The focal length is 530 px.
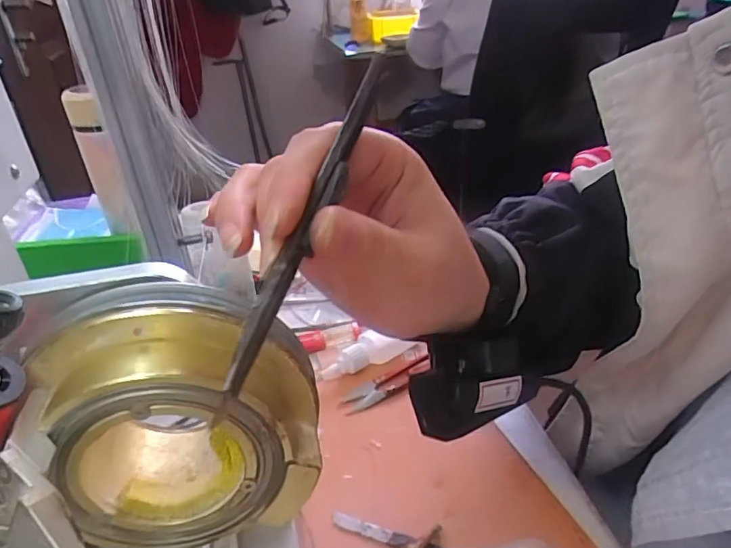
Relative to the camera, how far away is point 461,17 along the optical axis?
3.976ft

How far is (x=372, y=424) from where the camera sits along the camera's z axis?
406mm

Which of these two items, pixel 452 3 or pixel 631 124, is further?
pixel 452 3

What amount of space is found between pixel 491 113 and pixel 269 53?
1.024 m

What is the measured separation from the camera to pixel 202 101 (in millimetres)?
1817

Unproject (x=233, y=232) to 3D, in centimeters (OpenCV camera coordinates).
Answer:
(-4.4, -1.4, 17.8)

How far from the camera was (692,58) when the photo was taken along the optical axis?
21.3 centimetres

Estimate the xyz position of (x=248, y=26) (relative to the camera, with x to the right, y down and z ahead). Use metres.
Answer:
(-0.393, -0.833, 1.773)

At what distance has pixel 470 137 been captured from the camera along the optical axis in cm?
123.0

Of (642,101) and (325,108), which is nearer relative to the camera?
(642,101)

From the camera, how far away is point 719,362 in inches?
10.56

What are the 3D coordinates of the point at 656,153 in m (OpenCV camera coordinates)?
(0.124, -0.051, 0.224)

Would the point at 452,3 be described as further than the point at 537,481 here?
Yes

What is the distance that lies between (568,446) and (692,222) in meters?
0.254

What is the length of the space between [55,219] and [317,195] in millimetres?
622

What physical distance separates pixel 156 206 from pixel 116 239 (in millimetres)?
175

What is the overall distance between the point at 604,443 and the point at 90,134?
0.497 m

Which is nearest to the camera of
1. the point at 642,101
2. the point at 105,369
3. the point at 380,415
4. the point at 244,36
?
the point at 105,369

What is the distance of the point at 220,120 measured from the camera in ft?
6.236

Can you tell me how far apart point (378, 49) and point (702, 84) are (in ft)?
4.885

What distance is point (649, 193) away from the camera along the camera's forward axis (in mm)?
229

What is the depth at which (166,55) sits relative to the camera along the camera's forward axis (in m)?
0.371

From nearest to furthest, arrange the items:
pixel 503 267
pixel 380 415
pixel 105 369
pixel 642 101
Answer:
1. pixel 105 369
2. pixel 642 101
3. pixel 503 267
4. pixel 380 415
